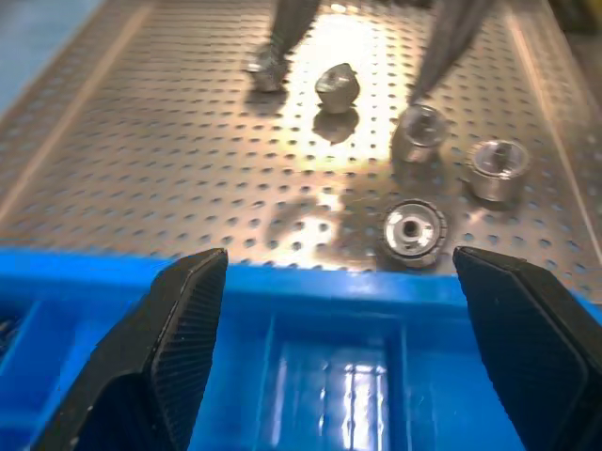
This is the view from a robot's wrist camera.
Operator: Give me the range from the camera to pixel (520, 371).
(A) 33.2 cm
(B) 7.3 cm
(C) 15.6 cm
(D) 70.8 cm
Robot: B
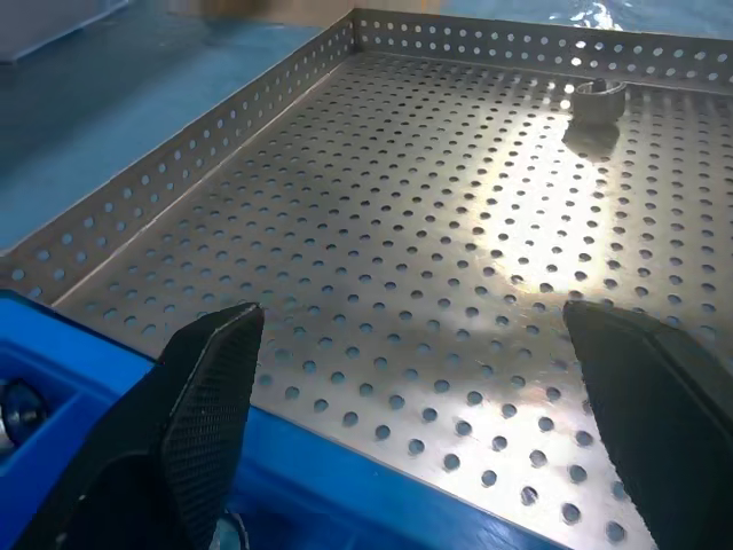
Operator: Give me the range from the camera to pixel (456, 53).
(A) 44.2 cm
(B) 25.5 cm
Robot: A
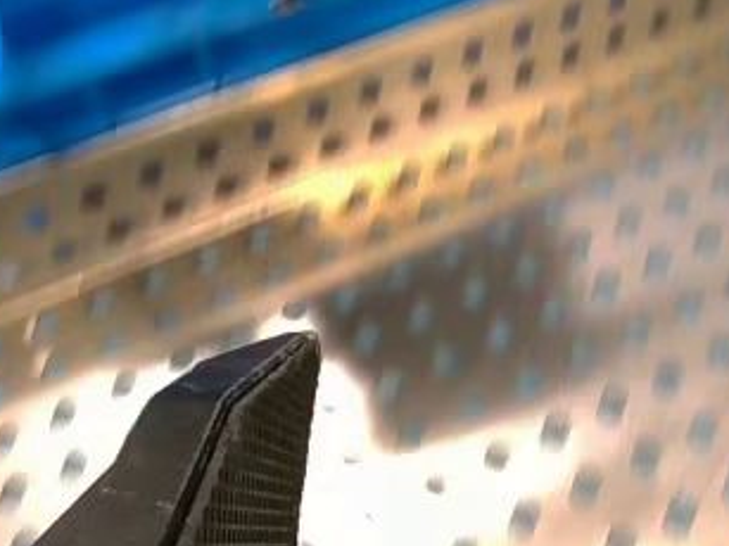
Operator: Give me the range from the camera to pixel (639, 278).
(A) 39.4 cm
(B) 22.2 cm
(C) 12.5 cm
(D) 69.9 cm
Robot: B
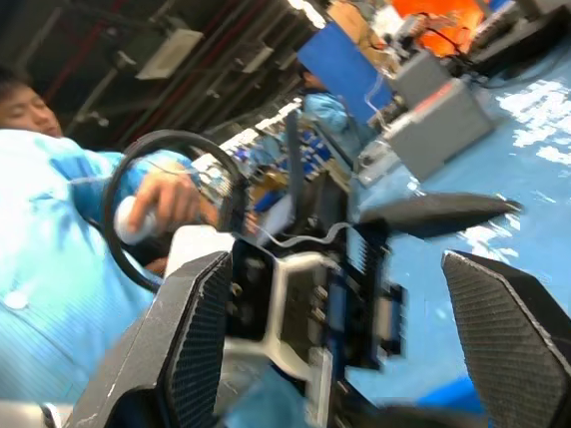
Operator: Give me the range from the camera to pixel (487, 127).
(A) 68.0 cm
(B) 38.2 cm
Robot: A
